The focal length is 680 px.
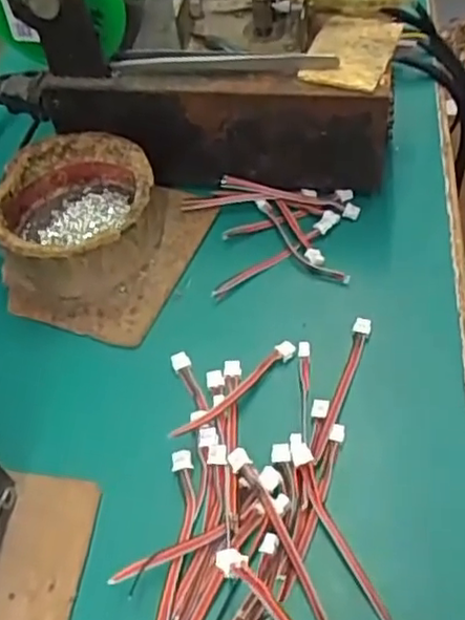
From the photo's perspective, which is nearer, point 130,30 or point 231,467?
point 231,467

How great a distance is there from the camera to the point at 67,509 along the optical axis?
28.5 cm

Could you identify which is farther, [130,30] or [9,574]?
[130,30]

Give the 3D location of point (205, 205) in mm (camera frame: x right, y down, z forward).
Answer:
(-15, -58, 373)

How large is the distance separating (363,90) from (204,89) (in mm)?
79

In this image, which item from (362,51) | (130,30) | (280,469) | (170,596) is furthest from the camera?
(130,30)

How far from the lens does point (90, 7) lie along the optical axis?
0.32 meters

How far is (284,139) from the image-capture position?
350mm

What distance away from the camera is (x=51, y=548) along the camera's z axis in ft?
0.91

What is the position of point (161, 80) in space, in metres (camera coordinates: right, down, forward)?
(-0.036, -0.116, 0.340)

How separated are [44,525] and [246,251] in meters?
0.16

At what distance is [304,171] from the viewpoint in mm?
368

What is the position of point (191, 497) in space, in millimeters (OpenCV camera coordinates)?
(-17, 76, 282)

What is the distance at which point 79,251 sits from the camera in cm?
32.0

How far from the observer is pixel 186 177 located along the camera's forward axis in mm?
385

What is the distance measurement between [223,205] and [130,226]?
6.4cm

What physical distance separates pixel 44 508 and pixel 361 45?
262mm

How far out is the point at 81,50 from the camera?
13.13 inches

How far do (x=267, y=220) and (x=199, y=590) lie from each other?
0.19m

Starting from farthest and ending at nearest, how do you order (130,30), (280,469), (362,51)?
(130,30) → (362,51) → (280,469)

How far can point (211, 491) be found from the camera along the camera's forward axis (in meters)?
0.28

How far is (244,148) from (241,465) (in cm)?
16.9
